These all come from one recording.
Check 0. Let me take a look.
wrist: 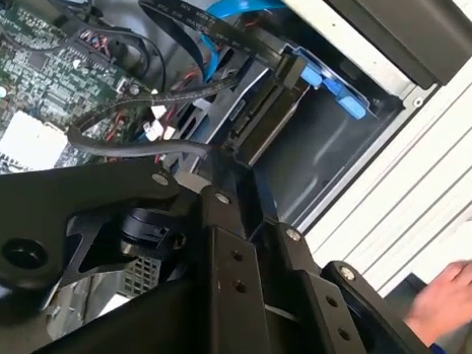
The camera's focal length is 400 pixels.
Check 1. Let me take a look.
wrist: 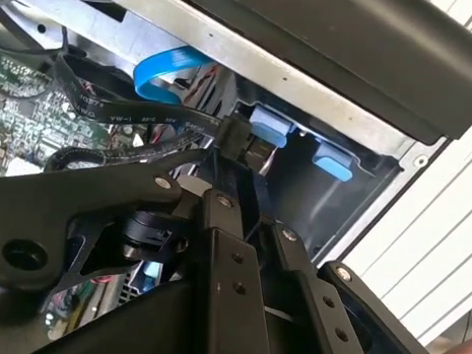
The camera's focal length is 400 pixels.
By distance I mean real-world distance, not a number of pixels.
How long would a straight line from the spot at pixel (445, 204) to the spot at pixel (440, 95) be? 258 mm
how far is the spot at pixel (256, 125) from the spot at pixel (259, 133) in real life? 3 mm
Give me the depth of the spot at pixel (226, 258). 92 mm
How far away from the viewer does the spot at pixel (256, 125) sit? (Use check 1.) 155 mm
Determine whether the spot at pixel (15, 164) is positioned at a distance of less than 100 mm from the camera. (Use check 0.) No
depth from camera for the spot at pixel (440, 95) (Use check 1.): 140 mm
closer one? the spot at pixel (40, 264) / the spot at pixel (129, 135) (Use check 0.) The spot at pixel (40, 264)
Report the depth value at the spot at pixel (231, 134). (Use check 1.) 144 mm
